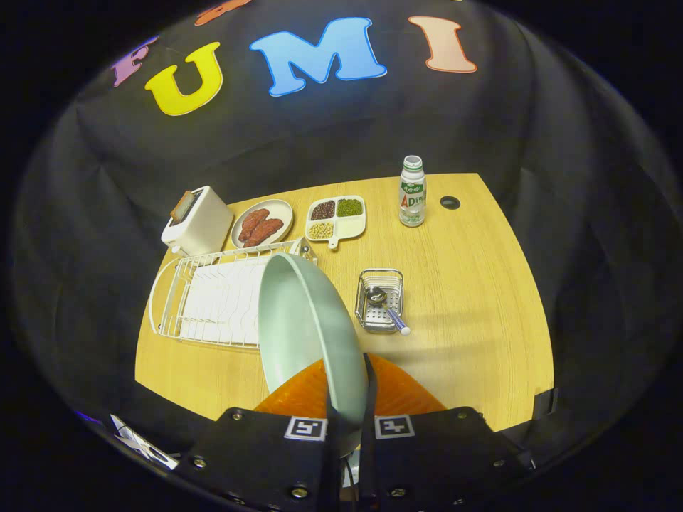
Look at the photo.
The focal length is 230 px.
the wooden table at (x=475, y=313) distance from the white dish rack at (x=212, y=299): 24 in
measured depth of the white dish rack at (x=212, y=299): 21 in
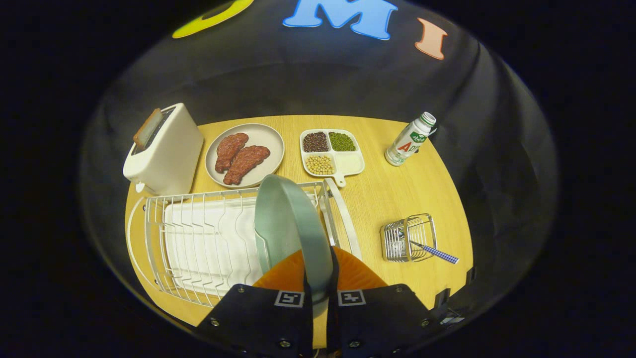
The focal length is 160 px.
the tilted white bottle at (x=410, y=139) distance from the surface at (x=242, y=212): 16 in
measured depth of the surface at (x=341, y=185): 14 in
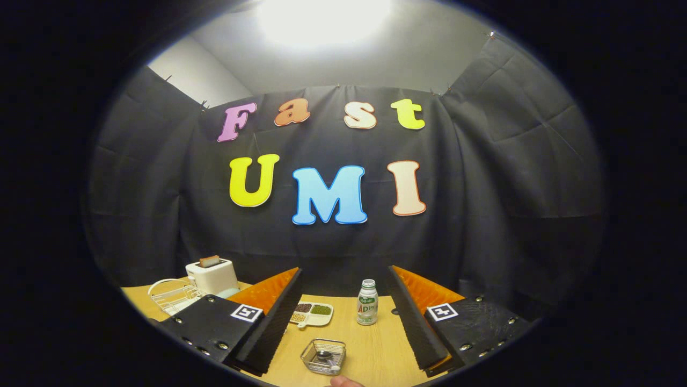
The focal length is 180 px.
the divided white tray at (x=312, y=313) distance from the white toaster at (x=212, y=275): 15 in
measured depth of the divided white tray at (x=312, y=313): 18 in
